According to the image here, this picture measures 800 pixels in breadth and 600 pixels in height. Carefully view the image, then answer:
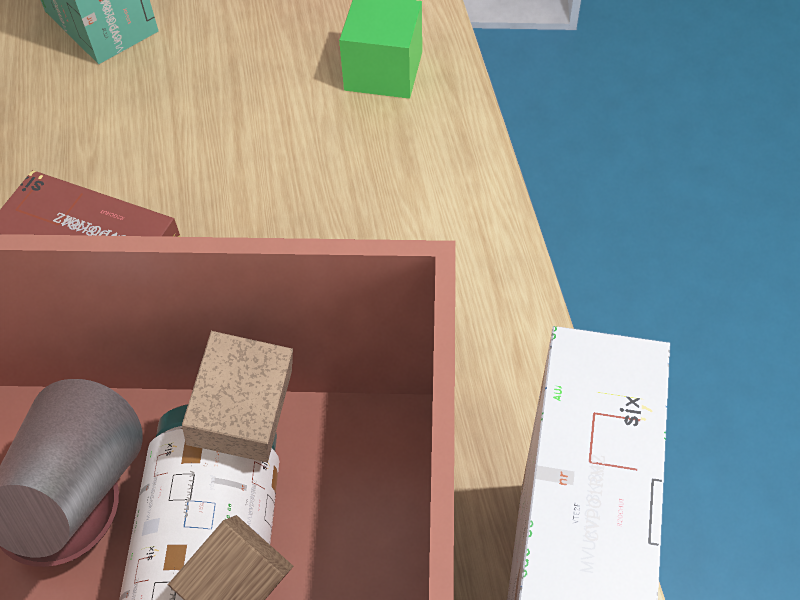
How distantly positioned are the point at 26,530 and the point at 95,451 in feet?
0.19

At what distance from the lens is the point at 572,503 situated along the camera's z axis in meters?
0.46

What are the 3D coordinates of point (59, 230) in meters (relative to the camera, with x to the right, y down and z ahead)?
(-0.240, -0.049, 0.707)

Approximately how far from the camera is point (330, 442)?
695mm

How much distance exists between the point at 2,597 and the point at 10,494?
0.12 meters

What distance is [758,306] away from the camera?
160.7 cm

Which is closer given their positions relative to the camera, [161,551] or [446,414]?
[446,414]

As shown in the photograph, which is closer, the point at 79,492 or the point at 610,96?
the point at 79,492

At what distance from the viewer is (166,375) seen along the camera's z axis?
70.4cm

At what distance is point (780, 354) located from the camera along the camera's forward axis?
1.56m

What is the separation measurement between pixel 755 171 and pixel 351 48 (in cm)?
113.5

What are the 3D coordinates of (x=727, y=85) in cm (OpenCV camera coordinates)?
(61.4, -40.2, 188.0)

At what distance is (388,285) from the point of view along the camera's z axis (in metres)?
0.60

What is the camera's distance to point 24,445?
0.58m

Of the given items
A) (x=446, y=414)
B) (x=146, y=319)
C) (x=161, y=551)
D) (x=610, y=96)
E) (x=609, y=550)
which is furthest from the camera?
(x=610, y=96)

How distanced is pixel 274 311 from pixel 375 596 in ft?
0.63

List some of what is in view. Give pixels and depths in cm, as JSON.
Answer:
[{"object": "cup", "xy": [64, 464], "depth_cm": 57.3}, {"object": "box", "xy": [238, 396], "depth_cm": 58.4}]

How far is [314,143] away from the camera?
2.800 ft
